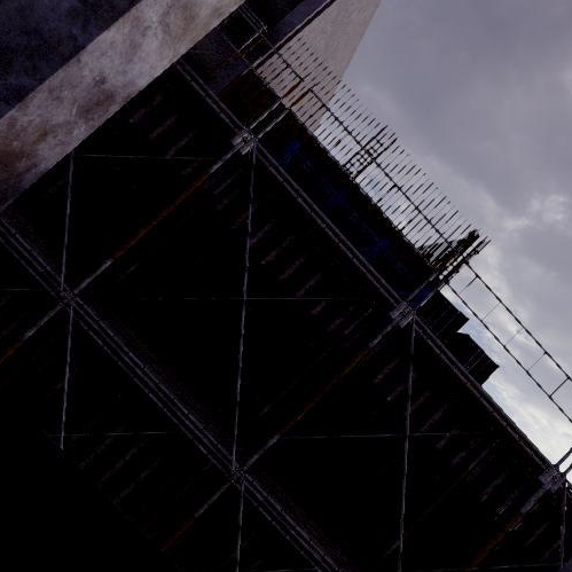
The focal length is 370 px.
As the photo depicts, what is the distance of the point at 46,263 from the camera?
5.91 m

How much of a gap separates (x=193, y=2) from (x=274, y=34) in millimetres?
12800

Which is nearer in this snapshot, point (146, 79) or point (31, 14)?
point (31, 14)

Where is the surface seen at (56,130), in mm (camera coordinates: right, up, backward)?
(-1332, 904, -2038)

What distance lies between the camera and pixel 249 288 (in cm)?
783

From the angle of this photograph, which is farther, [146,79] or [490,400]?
[490,400]

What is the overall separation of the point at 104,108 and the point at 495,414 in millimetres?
7350

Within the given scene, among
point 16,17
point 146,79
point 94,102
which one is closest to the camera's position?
point 16,17

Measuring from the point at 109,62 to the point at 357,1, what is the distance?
16.8 m

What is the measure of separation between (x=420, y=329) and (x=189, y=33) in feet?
18.6

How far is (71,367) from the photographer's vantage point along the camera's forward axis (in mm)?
7323

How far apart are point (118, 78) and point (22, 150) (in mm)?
689

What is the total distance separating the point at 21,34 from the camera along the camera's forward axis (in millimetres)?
1688

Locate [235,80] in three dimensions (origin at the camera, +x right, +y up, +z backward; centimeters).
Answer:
(-174, 706, -1235)

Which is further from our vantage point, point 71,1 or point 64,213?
point 64,213

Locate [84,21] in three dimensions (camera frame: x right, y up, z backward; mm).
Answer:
(-998, 1308, -1724)

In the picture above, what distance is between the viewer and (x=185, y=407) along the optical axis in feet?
20.4

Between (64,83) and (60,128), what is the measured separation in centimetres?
33

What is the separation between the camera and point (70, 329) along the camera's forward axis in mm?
5701

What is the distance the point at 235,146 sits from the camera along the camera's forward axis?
6025 millimetres

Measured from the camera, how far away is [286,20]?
1268 centimetres

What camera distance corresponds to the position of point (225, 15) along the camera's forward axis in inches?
93.7

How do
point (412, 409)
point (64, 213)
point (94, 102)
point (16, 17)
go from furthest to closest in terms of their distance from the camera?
point (412, 409)
point (64, 213)
point (94, 102)
point (16, 17)
